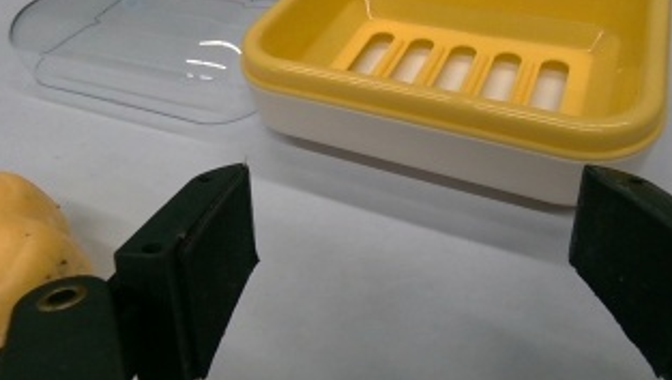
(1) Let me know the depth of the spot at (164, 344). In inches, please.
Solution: 2.8
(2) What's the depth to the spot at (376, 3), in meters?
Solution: 0.198
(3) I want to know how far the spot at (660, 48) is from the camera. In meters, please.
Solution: 0.125
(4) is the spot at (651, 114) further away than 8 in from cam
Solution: Nope.
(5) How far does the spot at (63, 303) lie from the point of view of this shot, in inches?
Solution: 2.6
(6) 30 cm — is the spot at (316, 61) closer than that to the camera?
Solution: Yep.
